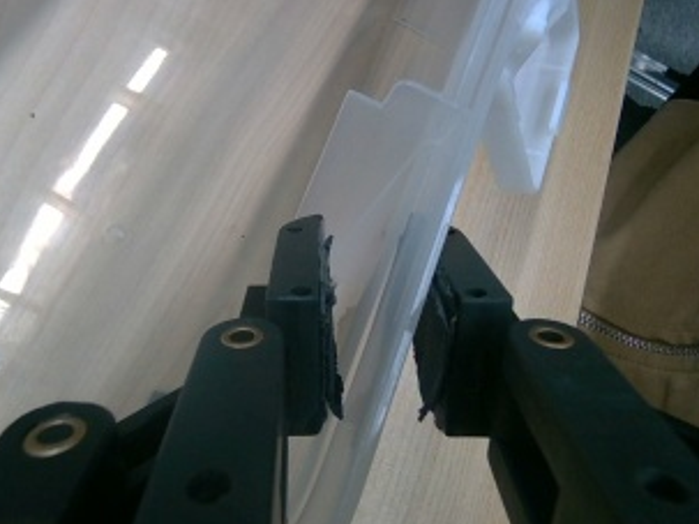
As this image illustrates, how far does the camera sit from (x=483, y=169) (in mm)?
211

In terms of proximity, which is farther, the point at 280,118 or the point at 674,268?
the point at 674,268

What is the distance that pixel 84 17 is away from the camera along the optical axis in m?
0.186

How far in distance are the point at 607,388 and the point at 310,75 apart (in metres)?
0.174

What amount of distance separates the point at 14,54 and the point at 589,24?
25.6 cm

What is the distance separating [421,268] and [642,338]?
0.201m

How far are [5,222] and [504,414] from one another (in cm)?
16.1

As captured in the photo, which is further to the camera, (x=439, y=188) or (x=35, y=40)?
(x=35, y=40)

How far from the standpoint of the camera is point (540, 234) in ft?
0.685

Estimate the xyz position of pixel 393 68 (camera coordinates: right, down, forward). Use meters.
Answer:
(0.018, -0.082, 0.215)

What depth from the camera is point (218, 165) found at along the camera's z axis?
0.182 metres

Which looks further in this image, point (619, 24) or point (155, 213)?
point (619, 24)

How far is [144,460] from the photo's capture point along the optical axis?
0.213 ft

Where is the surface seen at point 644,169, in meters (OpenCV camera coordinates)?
(0.170, -0.053, 0.295)

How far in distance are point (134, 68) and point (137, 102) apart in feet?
0.049

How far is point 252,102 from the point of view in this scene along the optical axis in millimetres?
193

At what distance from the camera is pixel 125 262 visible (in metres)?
0.163

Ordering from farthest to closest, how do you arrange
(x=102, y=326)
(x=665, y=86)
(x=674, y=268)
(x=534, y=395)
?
(x=665, y=86), (x=674, y=268), (x=102, y=326), (x=534, y=395)

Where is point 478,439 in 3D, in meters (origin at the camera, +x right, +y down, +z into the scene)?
(0.045, 0.062, 0.176)

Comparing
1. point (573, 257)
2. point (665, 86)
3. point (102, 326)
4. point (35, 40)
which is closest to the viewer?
point (102, 326)

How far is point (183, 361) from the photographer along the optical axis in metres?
0.159

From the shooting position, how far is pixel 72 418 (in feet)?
0.194

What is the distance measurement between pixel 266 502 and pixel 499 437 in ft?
0.148
